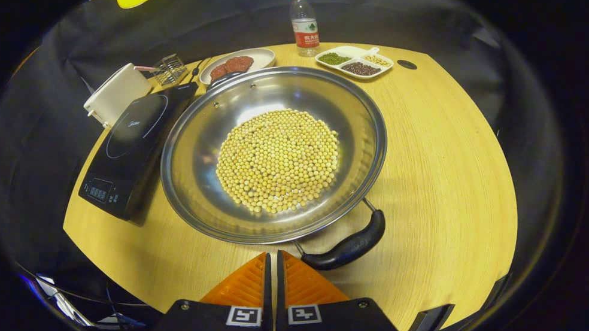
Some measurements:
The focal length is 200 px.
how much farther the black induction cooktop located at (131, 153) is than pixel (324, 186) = 4.1 cm.
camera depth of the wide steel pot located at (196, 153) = 22.9 cm.
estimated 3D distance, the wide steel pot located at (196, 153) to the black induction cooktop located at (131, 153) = 15.5 cm.
